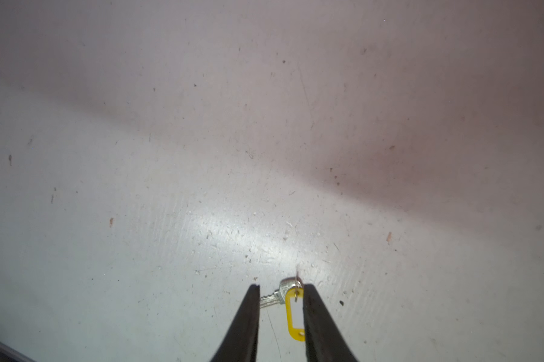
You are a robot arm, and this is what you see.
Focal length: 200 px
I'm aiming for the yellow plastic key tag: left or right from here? Right, as far as I can tell.
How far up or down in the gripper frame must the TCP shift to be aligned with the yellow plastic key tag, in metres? Offset is 0.077 m down.
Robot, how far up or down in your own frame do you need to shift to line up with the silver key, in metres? Move 0.080 m down.
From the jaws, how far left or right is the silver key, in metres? 0.003 m to the left, more or less.
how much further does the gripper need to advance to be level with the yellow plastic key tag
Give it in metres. About 0.051 m along the axis.
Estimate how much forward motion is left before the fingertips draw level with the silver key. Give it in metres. Around 0.053 m forward.
